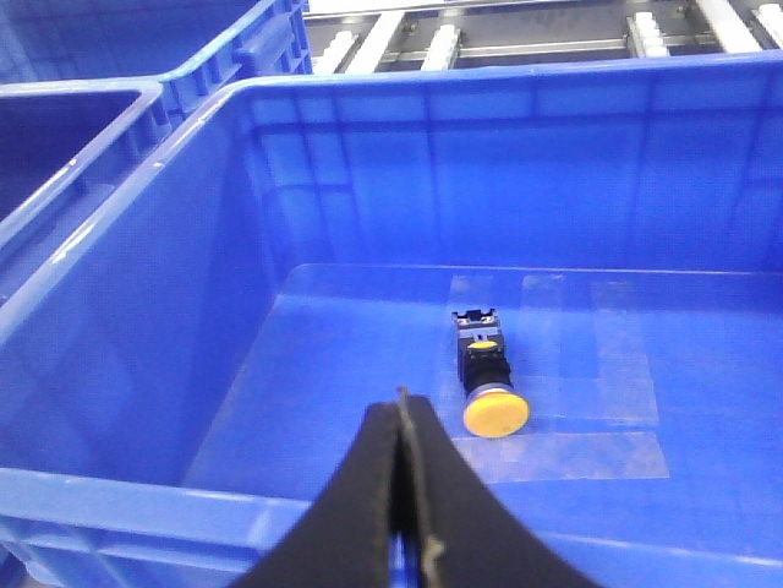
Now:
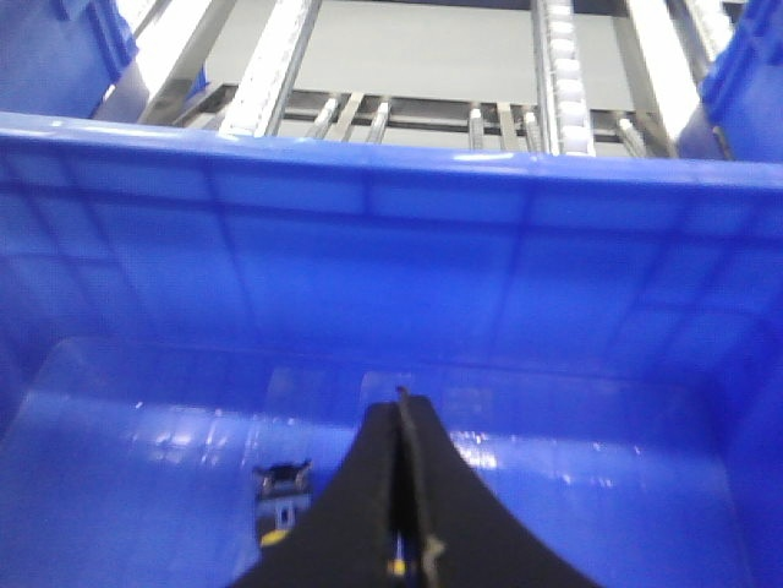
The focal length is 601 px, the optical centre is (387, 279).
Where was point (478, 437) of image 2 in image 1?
[624, 312]
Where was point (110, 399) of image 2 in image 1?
[336, 298]
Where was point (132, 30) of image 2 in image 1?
hidden
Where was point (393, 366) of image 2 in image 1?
[546, 271]
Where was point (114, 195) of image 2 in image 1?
[361, 123]
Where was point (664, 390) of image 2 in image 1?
[782, 277]
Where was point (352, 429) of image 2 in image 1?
[519, 309]
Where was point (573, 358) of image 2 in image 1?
[698, 248]
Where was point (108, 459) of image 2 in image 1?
[339, 330]
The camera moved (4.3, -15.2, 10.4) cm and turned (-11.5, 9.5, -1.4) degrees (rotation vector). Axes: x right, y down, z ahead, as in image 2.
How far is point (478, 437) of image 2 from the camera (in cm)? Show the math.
Same point in image 1: (624, 312)
Lens distortion: small
With the camera's turn undone = (624, 312) rotated by (11.5, -9.5, 1.4) degrees = (517, 196)
Shift in y = 196 - 437 = -241 px
Pixels from centre = 196 - 279 = -83 px
Depth = (focal length * move down - pixels from centre * move ahead) / shift = (601 * (-15.2) - (-83) * 10.4) / (-241) = (-9135.2 - (-863.2)) / (-241) = -8272 / (-241) = 34.3 cm
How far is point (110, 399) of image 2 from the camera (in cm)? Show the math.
Same point in image 1: (336, 298)
Lens distortion: small
With the camera's turn undone = (336, 298) rotated by (11.5, -9.5, 1.4) degrees = (232, 172)
Shift in y = 172 - 399 = -227 px
Pixels from centre = 172 - 279 = -107 px
Depth = (focal length * move down - pixels from centre * move ahead) / shift = (601 * (-15.2) - (-107) * 10.4) / (-227) = (-9135.2 - (-1112.8)) / (-227) = -8022.4 / (-227) = 35.3 cm
